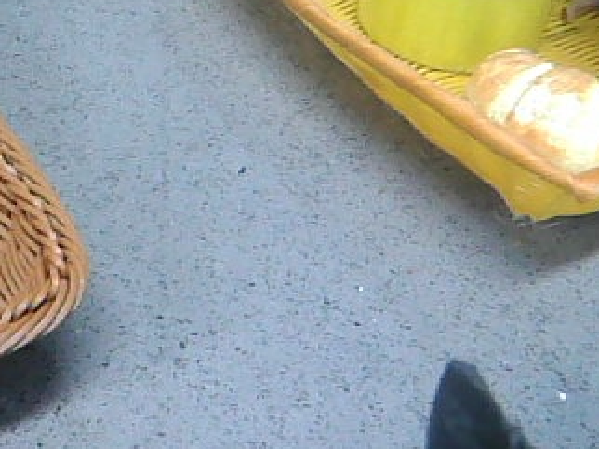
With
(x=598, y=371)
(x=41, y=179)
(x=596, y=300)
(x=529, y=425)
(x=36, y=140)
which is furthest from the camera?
(x=36, y=140)

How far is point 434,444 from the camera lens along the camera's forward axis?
0.380ft

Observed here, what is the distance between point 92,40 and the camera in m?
0.53

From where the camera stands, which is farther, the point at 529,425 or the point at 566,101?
the point at 566,101

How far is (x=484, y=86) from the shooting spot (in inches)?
17.86

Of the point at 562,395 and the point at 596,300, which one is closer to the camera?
the point at 562,395

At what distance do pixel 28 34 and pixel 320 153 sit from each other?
0.620 feet

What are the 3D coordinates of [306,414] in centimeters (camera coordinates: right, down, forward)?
(0.3, 7.4, 35.7)

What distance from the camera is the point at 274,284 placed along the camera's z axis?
40.4 cm

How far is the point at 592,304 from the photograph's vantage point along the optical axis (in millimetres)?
421

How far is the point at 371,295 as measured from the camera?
407 millimetres

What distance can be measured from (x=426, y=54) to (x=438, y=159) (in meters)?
0.07

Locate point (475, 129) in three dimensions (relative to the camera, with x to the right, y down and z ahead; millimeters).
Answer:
(74, -40, 400)

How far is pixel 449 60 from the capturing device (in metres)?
0.53

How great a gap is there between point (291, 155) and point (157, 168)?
70 millimetres

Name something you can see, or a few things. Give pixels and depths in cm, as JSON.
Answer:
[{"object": "bread roll", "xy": [562, 110], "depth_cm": 42.4}]

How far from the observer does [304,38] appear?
0.55 metres

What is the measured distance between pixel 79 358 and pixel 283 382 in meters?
0.08
